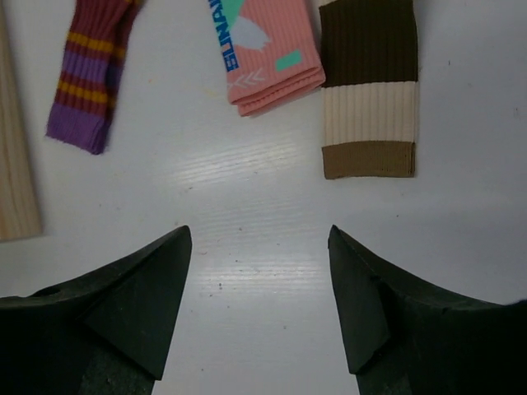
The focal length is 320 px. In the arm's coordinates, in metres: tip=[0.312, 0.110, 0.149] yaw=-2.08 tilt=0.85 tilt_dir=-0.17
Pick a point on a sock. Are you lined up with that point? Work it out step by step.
Sock: at (370, 90)
Going straight down, the gripper lands at: (323, 203)
Error right in the picture ≈ 0.038 m
Error up in the picture ≈ 0.092 m
Picture right, in the arm's axes = (cos(yaw), sin(yaw)) = (cos(-2.08), sin(-2.08)) = (-0.487, -0.873)
Picture up, in the arm's axes = (-sin(yaw), cos(yaw)) = (0.873, -0.487)
Move = error right × picture right + error up × picture up = 0.038 × (-0.487, -0.873) + 0.092 × (0.873, -0.487) = (0.062, -0.078) m
Goal = tip + move = (0.312, 0.110) + (0.062, -0.078) = (0.374, 0.032) m
Distance to move = √(0.062² + (-0.078)²) = 0.100 m
Lined up (within 0.02 m)? 0.100 ≥ 0.02, so no
